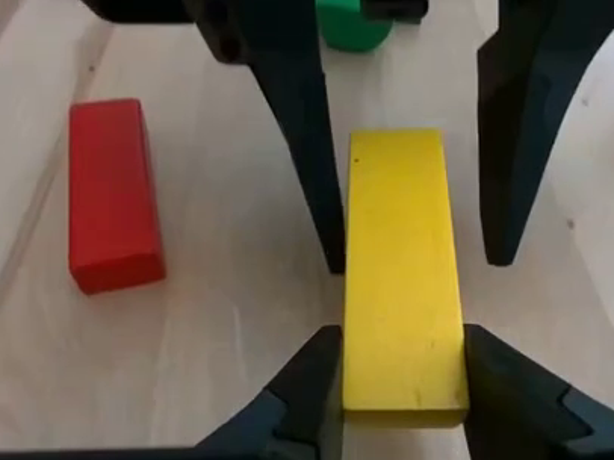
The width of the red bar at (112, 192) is 0.025 meters.
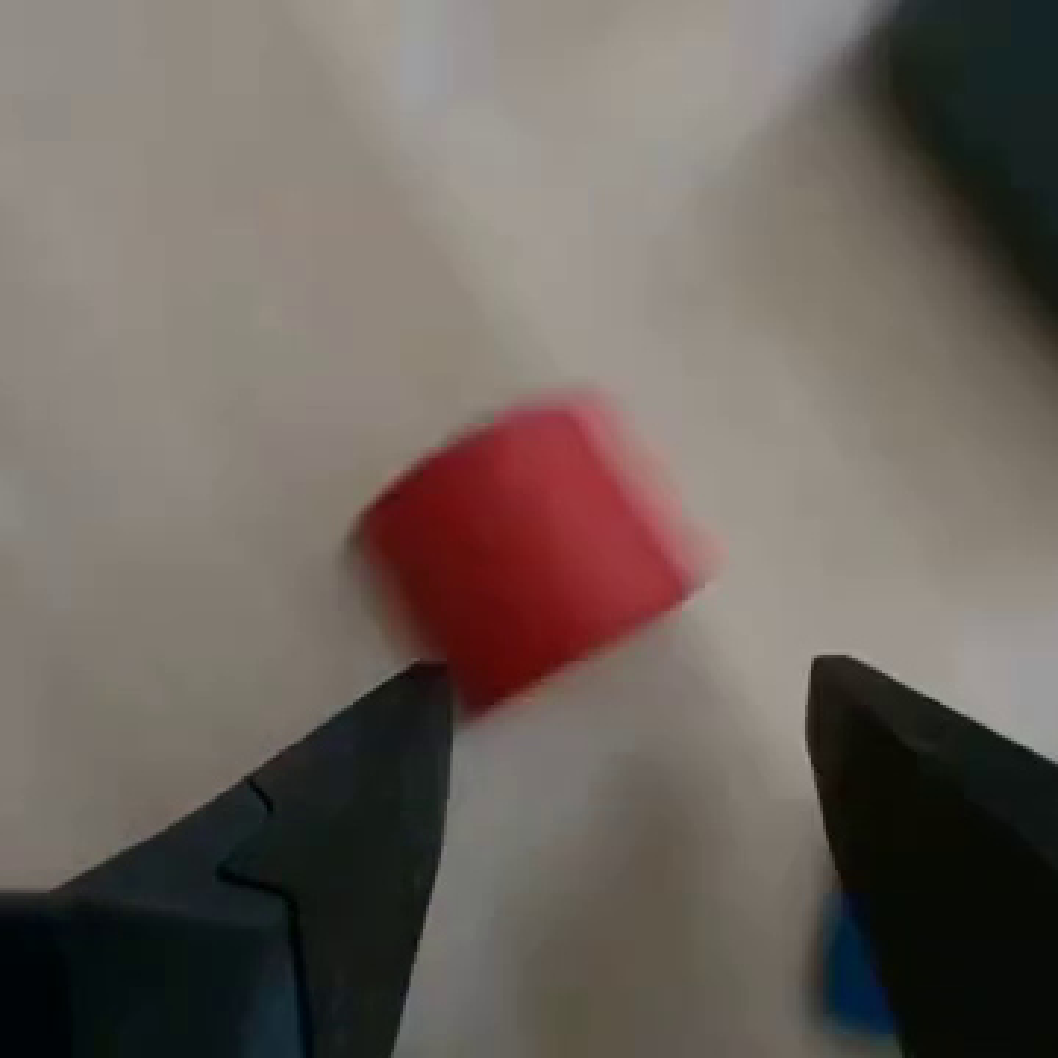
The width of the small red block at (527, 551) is 0.036 meters.
